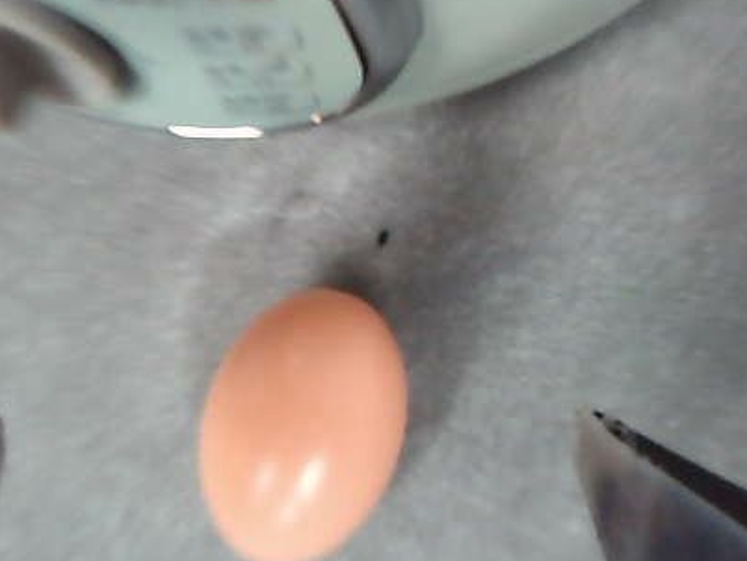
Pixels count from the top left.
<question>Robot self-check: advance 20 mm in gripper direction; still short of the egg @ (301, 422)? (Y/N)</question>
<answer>Y.</answer>
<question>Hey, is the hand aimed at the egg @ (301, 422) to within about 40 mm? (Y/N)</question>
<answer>Y.</answer>
